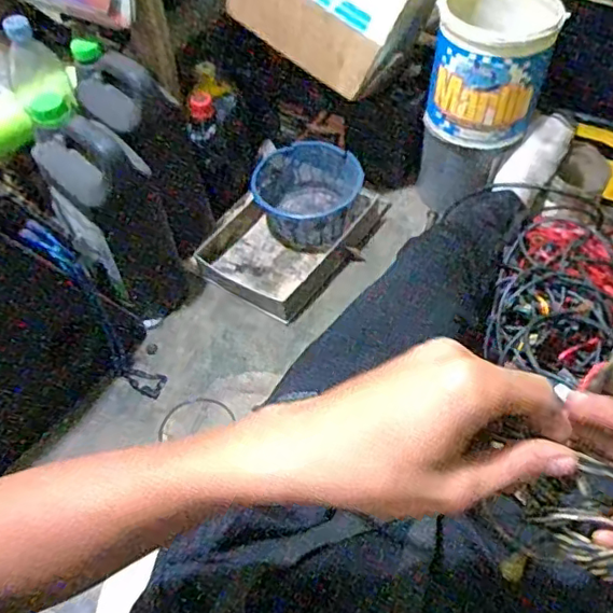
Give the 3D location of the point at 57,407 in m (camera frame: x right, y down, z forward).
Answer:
(-0.370, 0.152, 0.888)

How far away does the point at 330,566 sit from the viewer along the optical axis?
0.419 metres

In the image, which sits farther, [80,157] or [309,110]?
[309,110]

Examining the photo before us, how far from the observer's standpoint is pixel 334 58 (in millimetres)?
954

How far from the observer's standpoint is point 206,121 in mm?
1030

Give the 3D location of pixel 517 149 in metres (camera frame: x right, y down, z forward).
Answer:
(0.357, -0.264, 1.013)

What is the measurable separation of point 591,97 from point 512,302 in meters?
0.425

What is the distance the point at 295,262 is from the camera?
1065 millimetres

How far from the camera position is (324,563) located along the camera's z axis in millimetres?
420

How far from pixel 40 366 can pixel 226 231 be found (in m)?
0.401

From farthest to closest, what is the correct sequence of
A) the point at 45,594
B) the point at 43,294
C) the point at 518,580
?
the point at 43,294, the point at 518,580, the point at 45,594

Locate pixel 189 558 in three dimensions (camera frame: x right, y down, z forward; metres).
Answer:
(-0.090, 0.193, 0.448)

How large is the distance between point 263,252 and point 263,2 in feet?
1.302

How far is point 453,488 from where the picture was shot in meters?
0.247

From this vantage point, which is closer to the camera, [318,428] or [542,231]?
[318,428]

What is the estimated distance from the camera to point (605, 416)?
0.261 meters

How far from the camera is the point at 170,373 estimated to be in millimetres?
942

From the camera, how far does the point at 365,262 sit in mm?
1062

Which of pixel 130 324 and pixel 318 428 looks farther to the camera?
pixel 130 324

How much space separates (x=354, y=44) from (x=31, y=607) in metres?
0.873

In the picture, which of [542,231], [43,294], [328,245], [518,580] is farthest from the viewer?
[328,245]

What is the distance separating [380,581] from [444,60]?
789 mm

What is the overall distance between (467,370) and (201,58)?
96.4 cm
